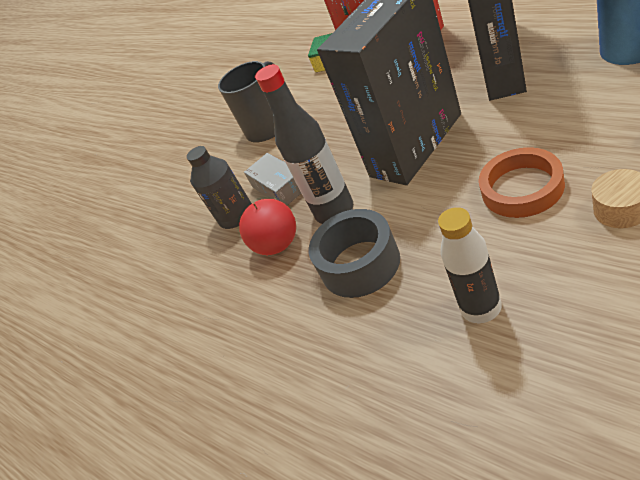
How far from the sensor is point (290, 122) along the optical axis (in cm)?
76.0

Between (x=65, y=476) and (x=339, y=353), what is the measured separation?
35.5 centimetres

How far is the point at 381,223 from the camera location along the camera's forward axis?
0.762 metres

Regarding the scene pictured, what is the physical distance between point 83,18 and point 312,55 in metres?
1.065

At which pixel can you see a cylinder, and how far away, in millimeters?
(617, 198), 678 millimeters

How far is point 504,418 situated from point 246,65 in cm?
71.9

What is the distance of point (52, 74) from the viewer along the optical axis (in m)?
1.650

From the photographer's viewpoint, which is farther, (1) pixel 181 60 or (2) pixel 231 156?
(1) pixel 181 60

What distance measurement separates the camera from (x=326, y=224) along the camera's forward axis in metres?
0.797

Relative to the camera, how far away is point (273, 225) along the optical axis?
0.818 meters

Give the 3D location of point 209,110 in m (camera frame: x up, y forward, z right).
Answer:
(0.250, 1.211, -0.213)

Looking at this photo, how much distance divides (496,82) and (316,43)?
1.275ft

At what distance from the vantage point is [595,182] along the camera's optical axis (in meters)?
0.704

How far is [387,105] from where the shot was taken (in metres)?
0.785

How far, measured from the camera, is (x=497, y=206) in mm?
759

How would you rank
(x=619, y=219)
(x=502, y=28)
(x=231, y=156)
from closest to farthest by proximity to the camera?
1. (x=619, y=219)
2. (x=502, y=28)
3. (x=231, y=156)

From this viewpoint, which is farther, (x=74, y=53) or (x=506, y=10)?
(x=74, y=53)

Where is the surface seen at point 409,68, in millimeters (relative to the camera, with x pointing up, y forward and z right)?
(219, 800, 114)
